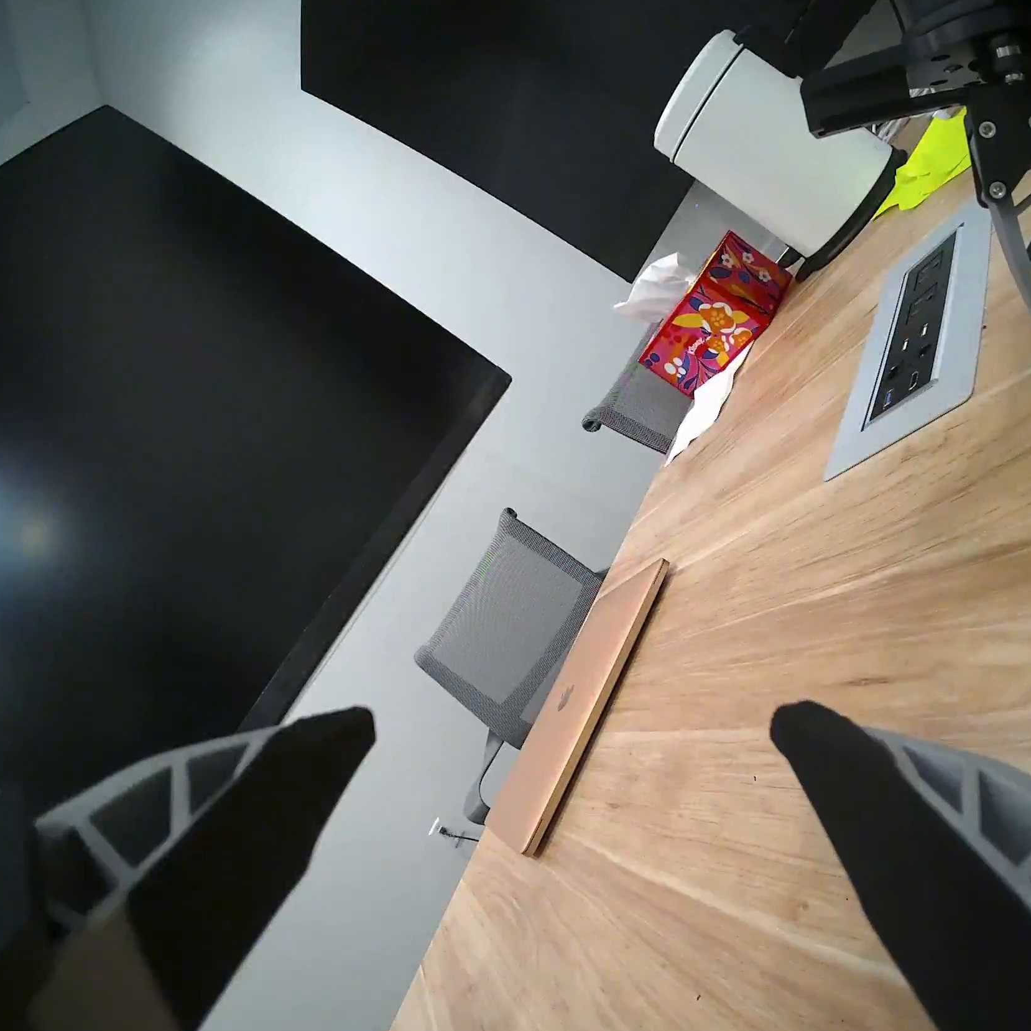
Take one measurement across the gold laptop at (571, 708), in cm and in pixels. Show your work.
True span ≈ 30.7 cm
Edge pixels: (507, 843), (637, 571)
Span in pixels = √((637 − 507)² + (843 − 571)²) = 301 px
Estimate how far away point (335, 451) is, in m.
0.332
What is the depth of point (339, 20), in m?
1.065
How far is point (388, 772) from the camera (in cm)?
227.6
